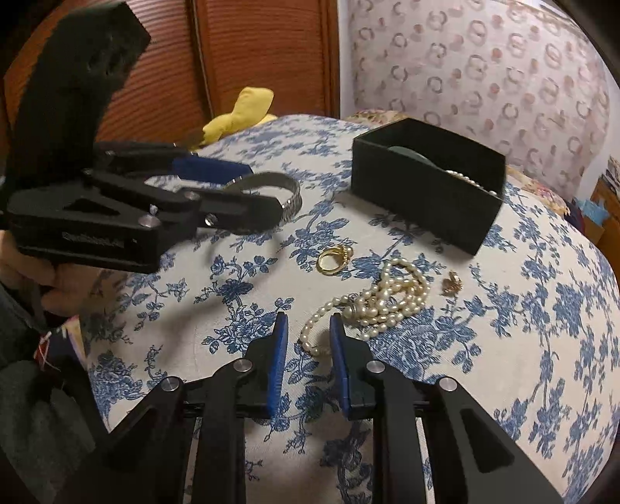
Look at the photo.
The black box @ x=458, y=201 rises 6 centimetres from the work surface.
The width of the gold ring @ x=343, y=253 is 2 centimetres.
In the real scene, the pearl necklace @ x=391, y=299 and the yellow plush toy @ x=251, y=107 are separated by 64 centimetres, point to point.
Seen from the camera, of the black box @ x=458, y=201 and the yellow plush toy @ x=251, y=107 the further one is the yellow plush toy.
